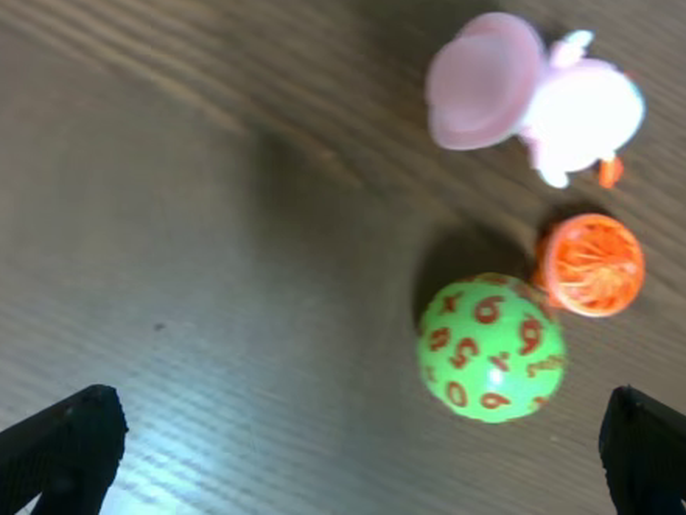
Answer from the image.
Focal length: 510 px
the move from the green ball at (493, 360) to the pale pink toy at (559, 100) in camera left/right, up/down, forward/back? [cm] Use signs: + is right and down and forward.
(4.3, -11.5, 4.2)
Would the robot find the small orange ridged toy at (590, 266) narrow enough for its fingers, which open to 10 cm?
Yes.
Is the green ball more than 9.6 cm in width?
No.
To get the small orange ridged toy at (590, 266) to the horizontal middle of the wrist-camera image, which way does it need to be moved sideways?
left
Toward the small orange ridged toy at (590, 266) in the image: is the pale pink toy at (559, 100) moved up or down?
down
